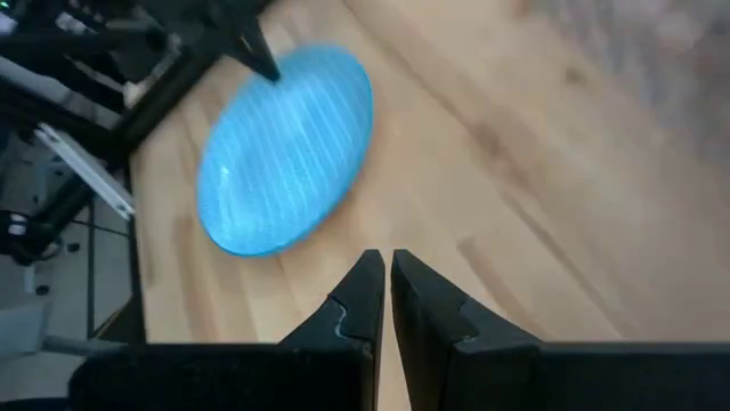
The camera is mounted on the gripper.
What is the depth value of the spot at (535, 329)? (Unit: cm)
20.1 centimetres
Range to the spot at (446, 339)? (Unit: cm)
6.1 centimetres
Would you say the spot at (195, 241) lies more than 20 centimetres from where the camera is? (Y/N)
Y
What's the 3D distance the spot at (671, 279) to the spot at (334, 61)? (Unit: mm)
295 millimetres
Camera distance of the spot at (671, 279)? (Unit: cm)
17.7 centimetres
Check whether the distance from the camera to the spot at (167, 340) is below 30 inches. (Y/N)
Y
